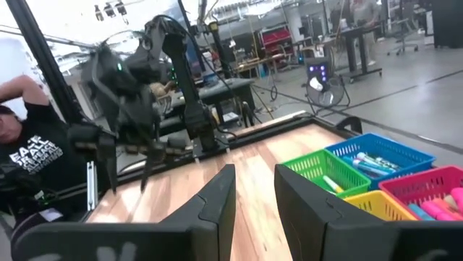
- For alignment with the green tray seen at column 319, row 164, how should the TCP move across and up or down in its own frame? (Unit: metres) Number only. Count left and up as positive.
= [-0.171, -0.180]
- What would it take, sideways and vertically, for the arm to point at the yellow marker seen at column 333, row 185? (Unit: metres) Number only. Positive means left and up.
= [-0.180, -0.193]
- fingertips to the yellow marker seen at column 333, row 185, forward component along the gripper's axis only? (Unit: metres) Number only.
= 0.281
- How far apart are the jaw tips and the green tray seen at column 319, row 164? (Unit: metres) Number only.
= 0.421
